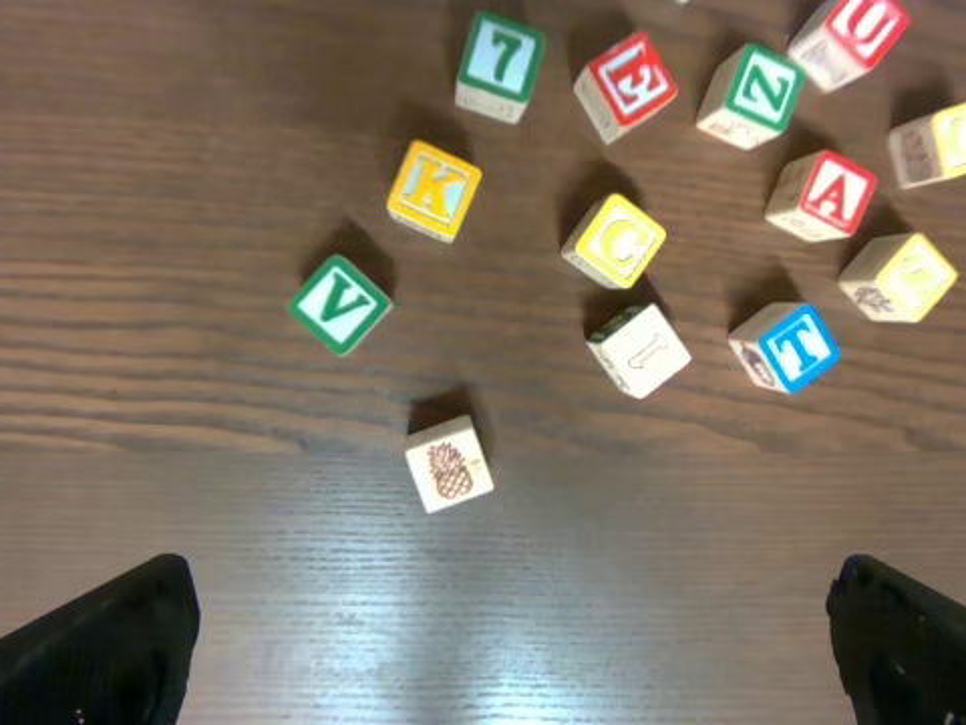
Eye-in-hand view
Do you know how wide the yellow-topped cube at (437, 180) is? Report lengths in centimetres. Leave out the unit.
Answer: 2.9
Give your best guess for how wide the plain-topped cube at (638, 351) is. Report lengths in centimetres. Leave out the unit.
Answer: 3.4
